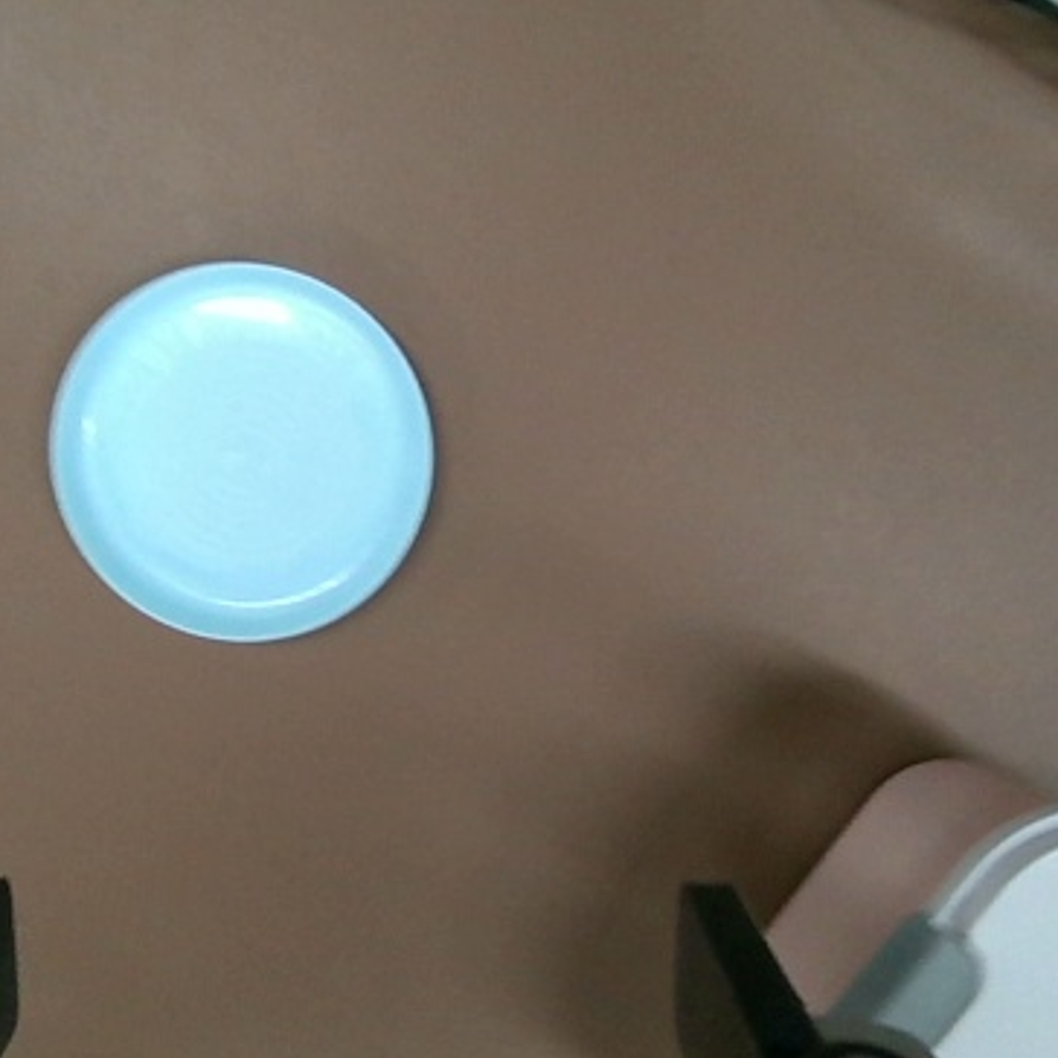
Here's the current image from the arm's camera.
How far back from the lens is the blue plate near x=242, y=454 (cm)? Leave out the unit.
56.4
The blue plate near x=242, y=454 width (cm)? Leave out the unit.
19.0
